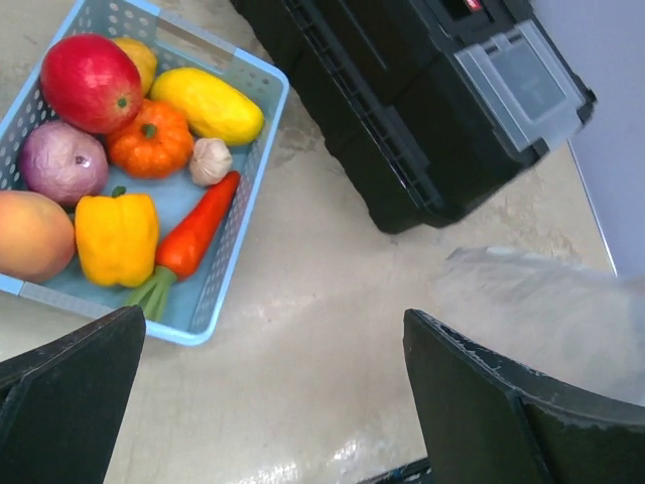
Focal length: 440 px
Between point (111, 129) and point (360, 83), the one lying at greater depth is point (360, 83).
The z-distance from the camera to point (439, 123) is 41.8 centimeters.
The camera's distance to point (184, 109) comes out to 43.7 centimeters.
In the comparison between point (190, 46) and point (443, 425), the closer to the camera is point (443, 425).
In camera coordinates, point (462, 21) has a depth of 41.0 centimeters.
Measured point to point, point (462, 21) and point (184, 109) are 28.0 centimeters apart.
The actual distance between point (443, 425) and point (439, 123) is close to 35.5 centimeters.
